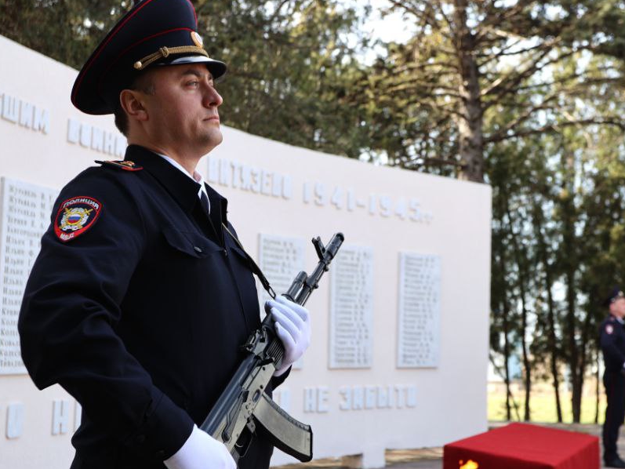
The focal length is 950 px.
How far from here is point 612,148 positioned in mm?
19564

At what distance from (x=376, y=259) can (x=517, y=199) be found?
10.9 metres

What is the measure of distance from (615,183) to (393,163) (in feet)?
20.1

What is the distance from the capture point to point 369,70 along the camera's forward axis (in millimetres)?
14834

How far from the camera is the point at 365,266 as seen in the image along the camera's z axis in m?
9.71

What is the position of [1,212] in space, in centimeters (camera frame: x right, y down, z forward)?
(-192, -14, 603)

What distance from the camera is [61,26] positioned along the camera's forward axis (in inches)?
404

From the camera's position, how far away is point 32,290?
1.58m

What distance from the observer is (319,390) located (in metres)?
9.14

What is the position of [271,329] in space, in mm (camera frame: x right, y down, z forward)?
(-84, 195, 1970)

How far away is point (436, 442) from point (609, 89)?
25.2ft

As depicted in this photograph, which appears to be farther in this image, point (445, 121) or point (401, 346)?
point (445, 121)

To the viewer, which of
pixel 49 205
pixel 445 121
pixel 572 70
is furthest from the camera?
pixel 572 70

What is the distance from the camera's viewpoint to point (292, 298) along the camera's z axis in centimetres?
224

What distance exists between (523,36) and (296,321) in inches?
503

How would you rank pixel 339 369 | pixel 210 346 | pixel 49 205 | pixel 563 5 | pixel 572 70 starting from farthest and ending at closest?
pixel 572 70
pixel 563 5
pixel 339 369
pixel 49 205
pixel 210 346

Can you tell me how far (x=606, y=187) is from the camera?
19482 millimetres

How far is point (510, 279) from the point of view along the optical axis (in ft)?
66.8

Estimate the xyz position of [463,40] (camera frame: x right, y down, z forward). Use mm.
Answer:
(2270, -2908, 14302)

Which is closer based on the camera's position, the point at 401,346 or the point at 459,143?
the point at 401,346

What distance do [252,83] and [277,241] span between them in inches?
156

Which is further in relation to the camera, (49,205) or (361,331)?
(361,331)

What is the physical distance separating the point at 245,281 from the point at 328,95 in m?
12.1
